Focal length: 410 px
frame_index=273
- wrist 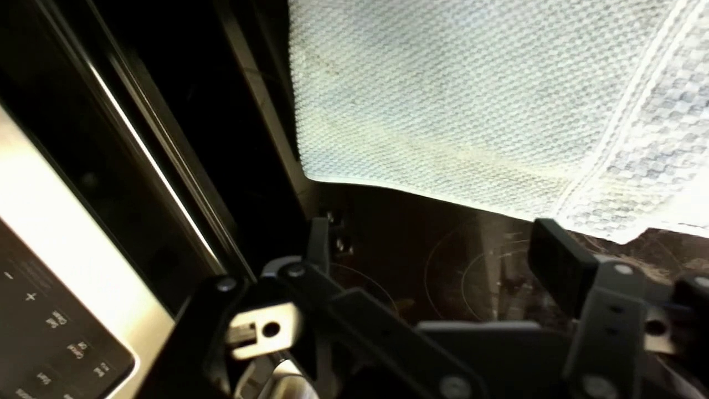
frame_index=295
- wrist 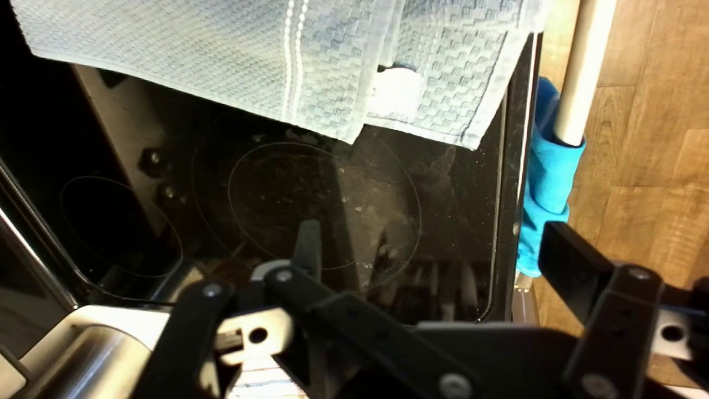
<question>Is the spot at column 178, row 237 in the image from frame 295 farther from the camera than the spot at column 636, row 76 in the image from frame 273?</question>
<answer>Yes</answer>
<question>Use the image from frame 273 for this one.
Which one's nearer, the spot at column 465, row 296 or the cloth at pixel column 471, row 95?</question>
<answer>The cloth at pixel column 471, row 95</answer>
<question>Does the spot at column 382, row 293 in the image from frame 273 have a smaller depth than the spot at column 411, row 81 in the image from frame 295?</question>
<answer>No</answer>
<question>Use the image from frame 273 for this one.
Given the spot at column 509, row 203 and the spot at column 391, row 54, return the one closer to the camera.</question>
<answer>The spot at column 391, row 54</answer>
